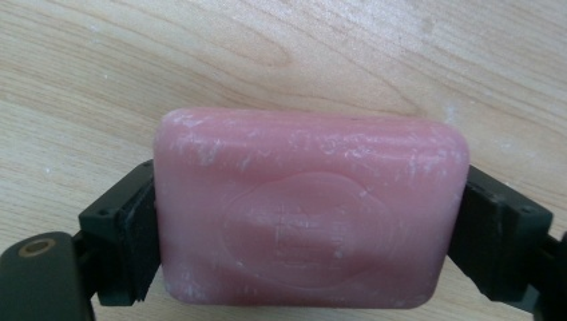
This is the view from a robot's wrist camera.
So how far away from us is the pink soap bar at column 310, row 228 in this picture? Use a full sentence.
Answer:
The camera sees the pink soap bar at column 310, row 228 at a depth of 0.065 metres.
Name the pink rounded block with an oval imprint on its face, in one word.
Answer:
Soap
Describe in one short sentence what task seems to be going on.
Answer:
A gripper is grasping a bar of soap over a wooden surface.
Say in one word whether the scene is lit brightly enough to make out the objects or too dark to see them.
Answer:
Bright
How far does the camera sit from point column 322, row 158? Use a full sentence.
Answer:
The depth of point column 322, row 158 is 0.061 metres.
